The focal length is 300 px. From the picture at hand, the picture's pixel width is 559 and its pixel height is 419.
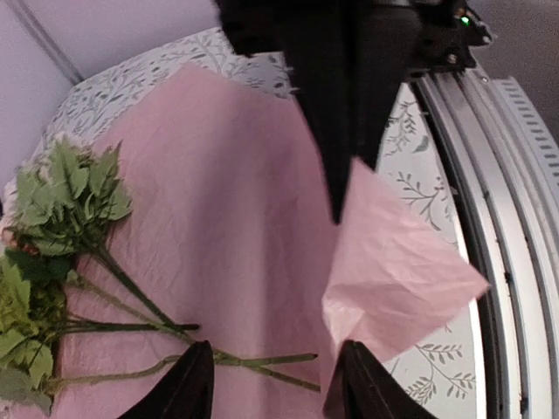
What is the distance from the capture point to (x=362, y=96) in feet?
0.299

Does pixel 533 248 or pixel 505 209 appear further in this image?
pixel 505 209

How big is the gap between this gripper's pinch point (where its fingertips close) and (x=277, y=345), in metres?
0.121

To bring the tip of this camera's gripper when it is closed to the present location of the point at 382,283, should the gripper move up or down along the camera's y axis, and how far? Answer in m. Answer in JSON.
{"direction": "up", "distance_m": 0.027}

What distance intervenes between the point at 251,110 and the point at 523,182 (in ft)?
0.989

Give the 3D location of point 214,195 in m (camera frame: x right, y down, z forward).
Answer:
(-0.062, -0.010, 0.289)

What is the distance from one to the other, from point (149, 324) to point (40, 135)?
583 millimetres

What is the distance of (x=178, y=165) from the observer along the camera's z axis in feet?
1.066

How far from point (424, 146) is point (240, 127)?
0.197 meters

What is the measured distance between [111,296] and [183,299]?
0.091m

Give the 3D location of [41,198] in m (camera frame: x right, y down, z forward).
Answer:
(-0.226, -0.007, 0.225)

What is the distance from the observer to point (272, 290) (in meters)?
0.226

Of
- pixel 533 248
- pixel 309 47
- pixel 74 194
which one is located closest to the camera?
pixel 309 47

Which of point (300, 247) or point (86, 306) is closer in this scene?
point (300, 247)

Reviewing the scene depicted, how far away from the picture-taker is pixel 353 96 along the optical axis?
3.70 inches

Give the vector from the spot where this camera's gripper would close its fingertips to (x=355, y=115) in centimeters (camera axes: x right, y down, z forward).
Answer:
(2.6, -8.2, 0.1)

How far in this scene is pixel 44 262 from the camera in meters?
0.255

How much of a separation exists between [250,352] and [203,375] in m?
0.136

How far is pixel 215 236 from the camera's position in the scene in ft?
0.869

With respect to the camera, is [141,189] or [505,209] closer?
[505,209]

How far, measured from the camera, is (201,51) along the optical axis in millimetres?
461

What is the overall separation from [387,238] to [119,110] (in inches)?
19.39

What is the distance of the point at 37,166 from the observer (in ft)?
0.771

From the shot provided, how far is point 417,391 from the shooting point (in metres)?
0.161

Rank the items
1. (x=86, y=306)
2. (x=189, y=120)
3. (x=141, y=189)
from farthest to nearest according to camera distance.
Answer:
(x=189, y=120) → (x=141, y=189) → (x=86, y=306)

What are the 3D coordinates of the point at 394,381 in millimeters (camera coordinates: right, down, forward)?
(31, 46, 65)

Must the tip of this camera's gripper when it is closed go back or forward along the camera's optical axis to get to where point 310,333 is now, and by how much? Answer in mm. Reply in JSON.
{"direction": "forward", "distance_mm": 108}
